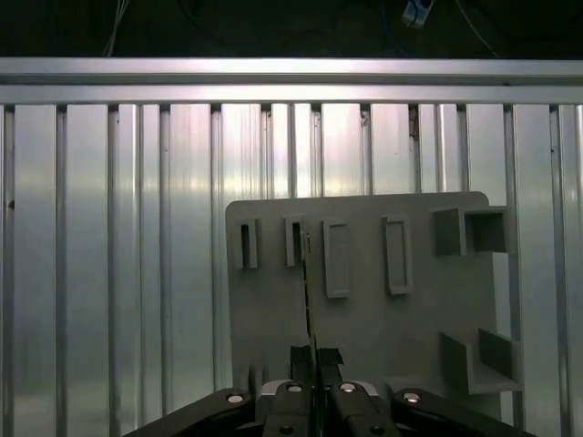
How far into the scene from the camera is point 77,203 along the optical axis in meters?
0.276

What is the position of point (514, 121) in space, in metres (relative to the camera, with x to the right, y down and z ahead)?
(0.184, -0.084, 0.294)

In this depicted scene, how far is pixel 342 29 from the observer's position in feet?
3.642

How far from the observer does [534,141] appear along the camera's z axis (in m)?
0.294

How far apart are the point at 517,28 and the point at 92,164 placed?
4.525 feet

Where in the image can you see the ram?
(310, 290)

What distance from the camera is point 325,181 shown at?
0.285m

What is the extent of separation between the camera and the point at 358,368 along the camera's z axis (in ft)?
0.891

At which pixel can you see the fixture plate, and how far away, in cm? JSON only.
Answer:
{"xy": [383, 319], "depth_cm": 27.4}

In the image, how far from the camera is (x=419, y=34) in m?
1.127

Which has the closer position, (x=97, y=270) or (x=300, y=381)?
(x=300, y=381)

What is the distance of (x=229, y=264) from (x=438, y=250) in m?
0.158

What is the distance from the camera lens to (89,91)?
279mm

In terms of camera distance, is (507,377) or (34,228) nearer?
(507,377)

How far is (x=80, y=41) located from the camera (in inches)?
42.33

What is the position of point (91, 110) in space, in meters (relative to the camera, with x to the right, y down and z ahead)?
(-0.155, -0.088, 0.279)

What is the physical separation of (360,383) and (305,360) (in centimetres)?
3.1

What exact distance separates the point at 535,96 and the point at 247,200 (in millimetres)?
251

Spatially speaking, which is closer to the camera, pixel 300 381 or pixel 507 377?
pixel 300 381
